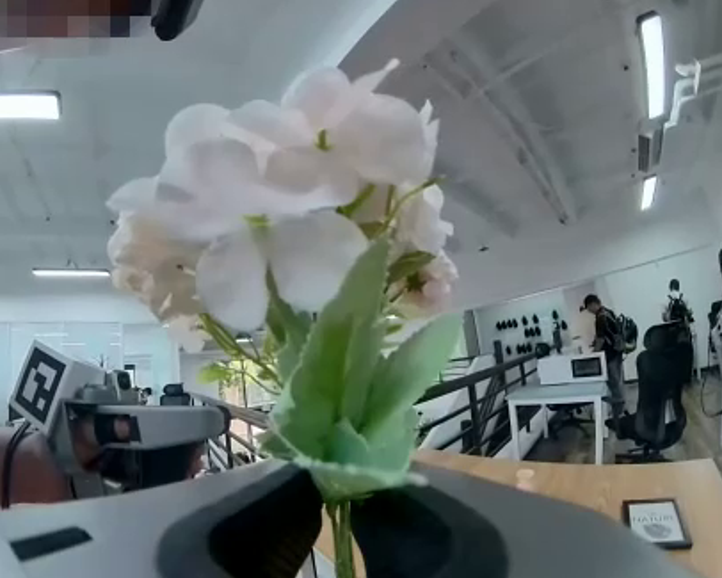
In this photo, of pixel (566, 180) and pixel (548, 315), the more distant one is pixel (548, 315).
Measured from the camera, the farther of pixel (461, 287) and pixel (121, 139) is pixel (461, 287).
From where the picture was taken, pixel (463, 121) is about 2.67 meters away.
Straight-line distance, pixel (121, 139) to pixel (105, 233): 2.16 meters.
